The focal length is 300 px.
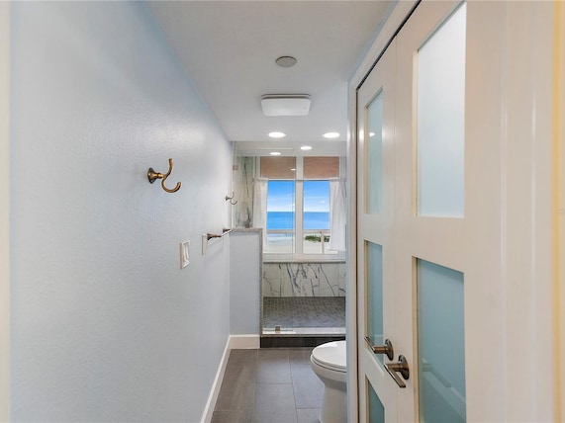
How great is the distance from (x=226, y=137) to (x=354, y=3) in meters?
2.05

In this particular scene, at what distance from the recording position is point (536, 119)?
46 centimetres

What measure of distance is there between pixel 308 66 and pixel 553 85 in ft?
3.87

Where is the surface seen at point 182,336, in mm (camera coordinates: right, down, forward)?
(-503, 628, 1512)

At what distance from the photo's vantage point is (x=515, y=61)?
505mm

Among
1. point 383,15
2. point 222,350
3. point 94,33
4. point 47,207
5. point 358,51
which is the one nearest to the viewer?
point 47,207

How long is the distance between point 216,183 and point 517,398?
220 centimetres

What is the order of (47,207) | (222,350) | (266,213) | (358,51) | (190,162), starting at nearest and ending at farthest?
(47,207)
(358,51)
(190,162)
(222,350)
(266,213)

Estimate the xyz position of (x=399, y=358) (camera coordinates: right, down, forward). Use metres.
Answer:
(0.37, 0.46, 0.97)

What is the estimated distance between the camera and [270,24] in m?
1.12

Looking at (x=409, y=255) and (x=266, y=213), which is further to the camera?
(x=266, y=213)

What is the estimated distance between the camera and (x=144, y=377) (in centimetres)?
108

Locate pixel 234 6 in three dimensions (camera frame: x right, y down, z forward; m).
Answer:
(-0.16, -0.69, 1.02)

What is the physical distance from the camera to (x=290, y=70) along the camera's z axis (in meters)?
1.51

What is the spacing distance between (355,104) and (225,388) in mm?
2298

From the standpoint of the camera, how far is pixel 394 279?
39.8 inches

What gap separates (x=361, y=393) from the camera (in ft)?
4.54

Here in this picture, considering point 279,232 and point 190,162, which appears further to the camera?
point 279,232

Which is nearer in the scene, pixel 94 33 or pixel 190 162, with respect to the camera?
pixel 94 33

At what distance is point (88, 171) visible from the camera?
2.39ft

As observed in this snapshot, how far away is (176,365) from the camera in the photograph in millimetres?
1416

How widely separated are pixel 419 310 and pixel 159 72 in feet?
4.07

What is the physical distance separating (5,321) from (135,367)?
0.64 metres
